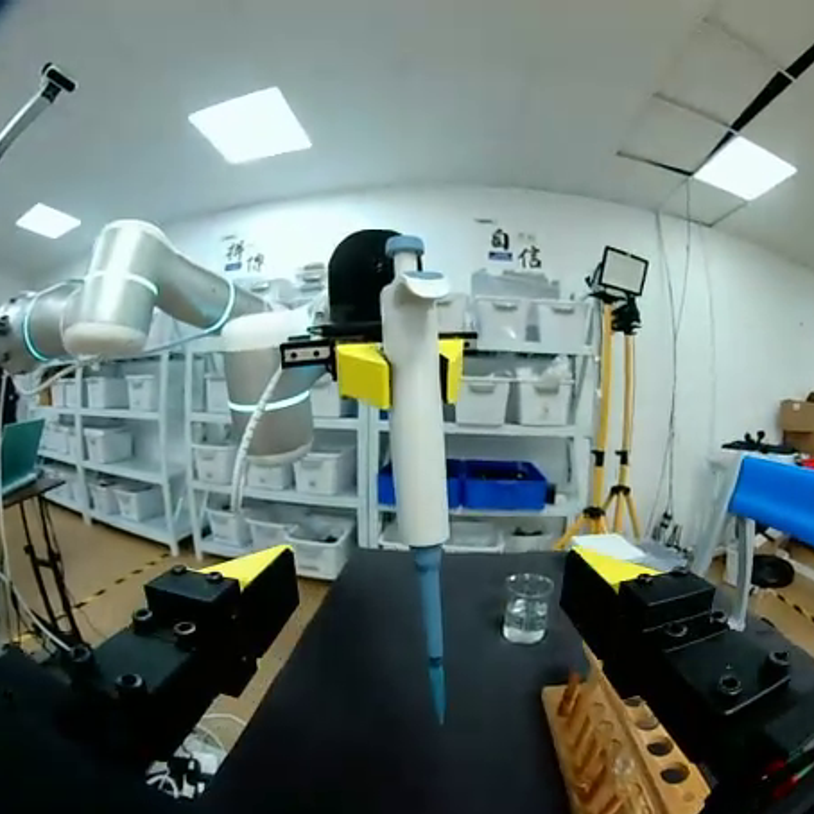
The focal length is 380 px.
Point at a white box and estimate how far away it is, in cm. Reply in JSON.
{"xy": [483, 404], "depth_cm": 180.1}
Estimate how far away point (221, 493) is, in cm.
234.5
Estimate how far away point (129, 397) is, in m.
1.983
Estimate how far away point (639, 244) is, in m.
2.294
